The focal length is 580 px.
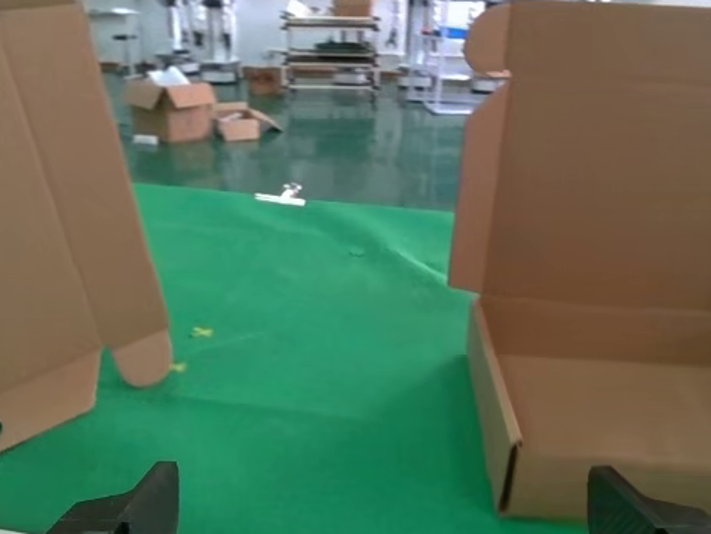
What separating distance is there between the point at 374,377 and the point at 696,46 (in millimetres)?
311

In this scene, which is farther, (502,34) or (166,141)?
(166,141)

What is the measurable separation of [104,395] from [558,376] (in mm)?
334

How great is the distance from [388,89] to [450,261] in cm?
331.4

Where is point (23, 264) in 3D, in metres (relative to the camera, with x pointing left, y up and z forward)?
(0.199, 0.001, 0.349)

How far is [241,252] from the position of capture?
1.996 ft

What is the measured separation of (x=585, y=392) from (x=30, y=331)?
38.1 cm

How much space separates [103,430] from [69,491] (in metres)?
0.049

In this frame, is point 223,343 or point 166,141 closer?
point 223,343

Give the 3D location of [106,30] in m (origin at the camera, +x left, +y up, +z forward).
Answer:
(1.688, 1.603, 3.868)

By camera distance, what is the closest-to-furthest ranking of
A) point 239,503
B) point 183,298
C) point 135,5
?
1. point 239,503
2. point 183,298
3. point 135,5

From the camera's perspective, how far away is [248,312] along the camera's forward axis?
0.514 m

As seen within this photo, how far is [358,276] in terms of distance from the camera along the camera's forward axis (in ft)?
1.878

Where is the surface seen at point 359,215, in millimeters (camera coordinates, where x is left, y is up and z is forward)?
(-5, 61, 693)

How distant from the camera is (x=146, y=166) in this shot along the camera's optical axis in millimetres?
2402

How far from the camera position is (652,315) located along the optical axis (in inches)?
17.38

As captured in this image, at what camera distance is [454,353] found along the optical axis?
46.8 centimetres

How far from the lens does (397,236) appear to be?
2.127ft

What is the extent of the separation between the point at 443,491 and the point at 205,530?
137 mm

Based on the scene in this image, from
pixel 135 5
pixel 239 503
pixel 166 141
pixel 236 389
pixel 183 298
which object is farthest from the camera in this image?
pixel 135 5

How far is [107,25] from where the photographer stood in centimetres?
385.5

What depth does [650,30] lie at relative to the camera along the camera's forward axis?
352 millimetres
